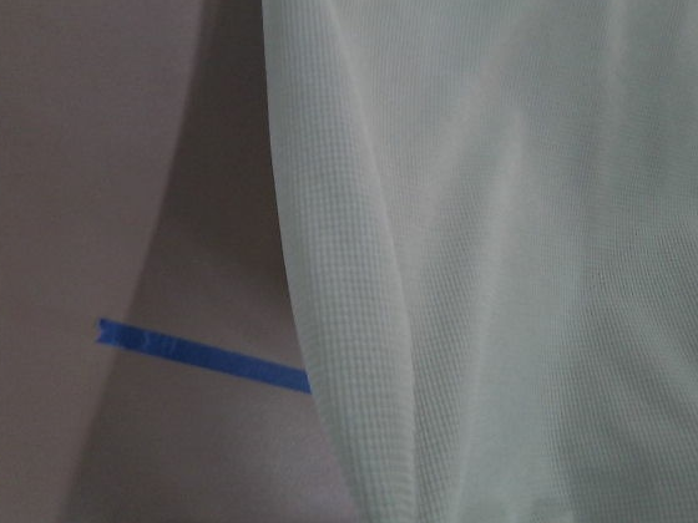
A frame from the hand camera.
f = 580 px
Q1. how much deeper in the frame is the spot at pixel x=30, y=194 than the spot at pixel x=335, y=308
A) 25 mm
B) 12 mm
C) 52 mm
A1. C)

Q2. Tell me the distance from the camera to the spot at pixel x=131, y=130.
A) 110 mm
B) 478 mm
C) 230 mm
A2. C)

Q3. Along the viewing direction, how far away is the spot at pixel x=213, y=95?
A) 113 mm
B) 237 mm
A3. B)

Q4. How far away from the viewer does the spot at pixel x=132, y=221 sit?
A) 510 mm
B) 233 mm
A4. B)

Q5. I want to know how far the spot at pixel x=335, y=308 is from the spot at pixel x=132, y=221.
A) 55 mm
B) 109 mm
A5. B)

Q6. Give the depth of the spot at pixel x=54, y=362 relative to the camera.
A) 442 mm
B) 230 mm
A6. B)

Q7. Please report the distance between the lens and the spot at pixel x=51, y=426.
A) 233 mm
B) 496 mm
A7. A)

